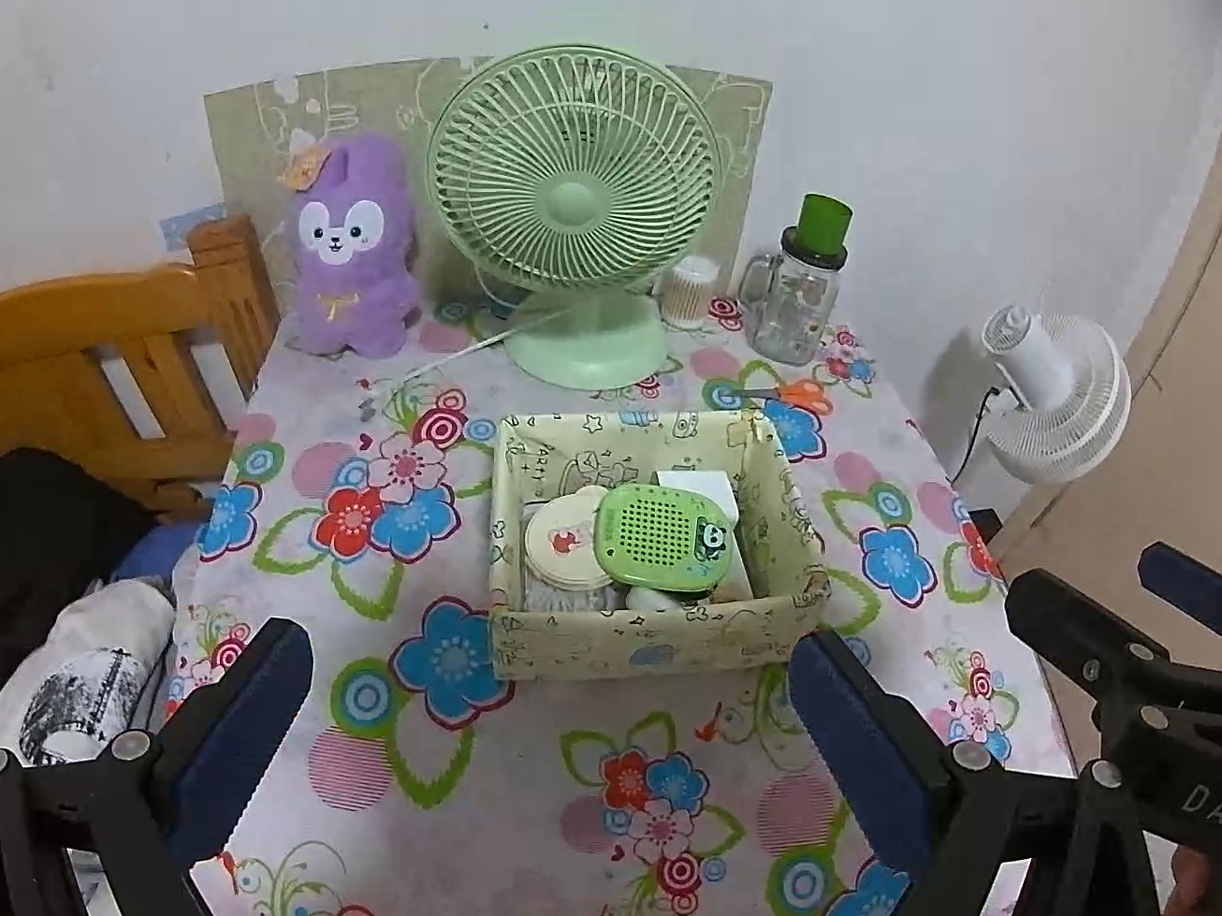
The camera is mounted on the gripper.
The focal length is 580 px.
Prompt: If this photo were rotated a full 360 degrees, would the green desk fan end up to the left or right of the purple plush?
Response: right

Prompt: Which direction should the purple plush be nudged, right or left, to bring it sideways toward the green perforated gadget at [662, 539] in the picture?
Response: right

